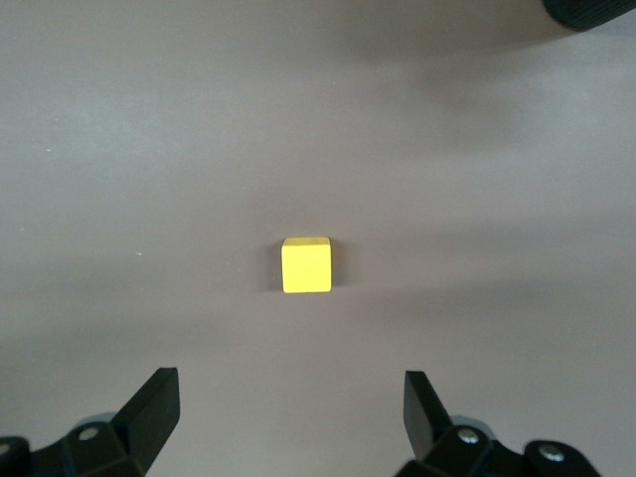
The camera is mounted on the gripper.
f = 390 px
The yellow block near (305, 255) sits, compared with the black ribbed cylinder near (579, 15), to the left in the photo.
the on-screen vertical direction for getting the black ribbed cylinder near (579, 15) to the yellow block near (305, 255) is down
